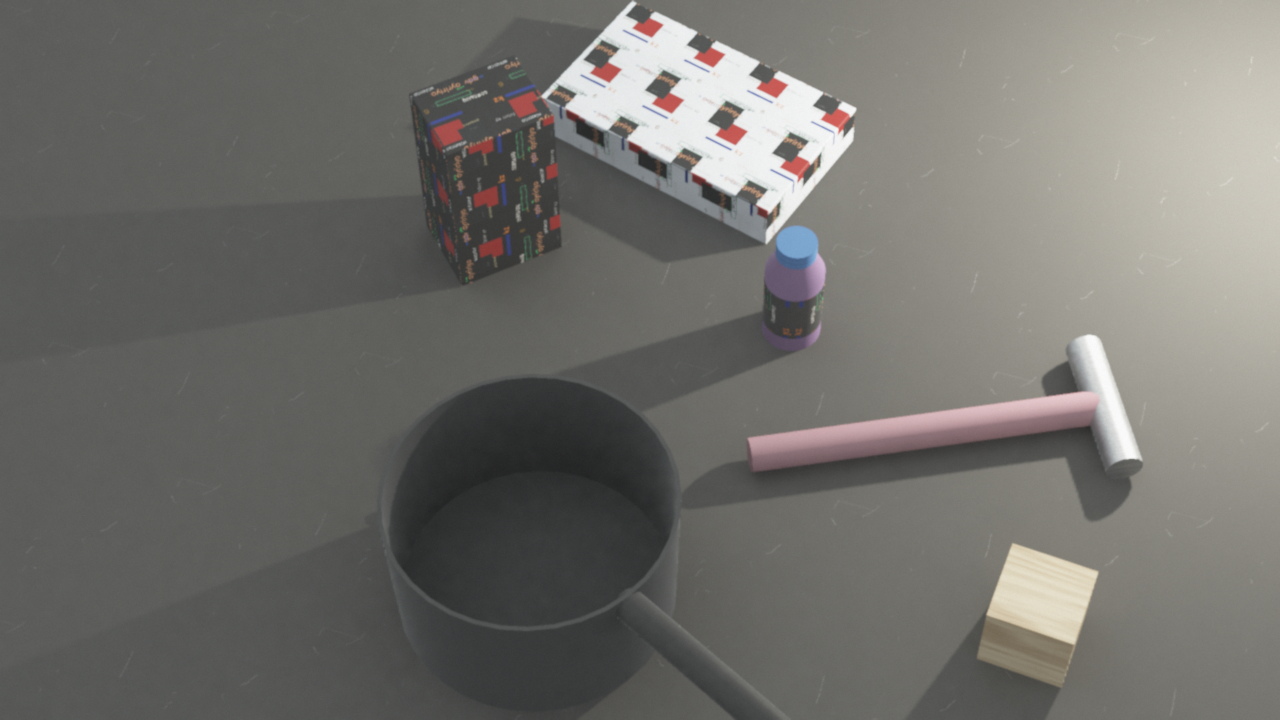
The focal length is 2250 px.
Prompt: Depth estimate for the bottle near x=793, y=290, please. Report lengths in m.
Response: 1.63

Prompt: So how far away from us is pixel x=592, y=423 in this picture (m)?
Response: 1.56

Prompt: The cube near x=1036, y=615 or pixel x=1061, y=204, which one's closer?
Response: cube near x=1036, y=615

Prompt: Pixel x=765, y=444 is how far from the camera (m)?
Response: 1.61

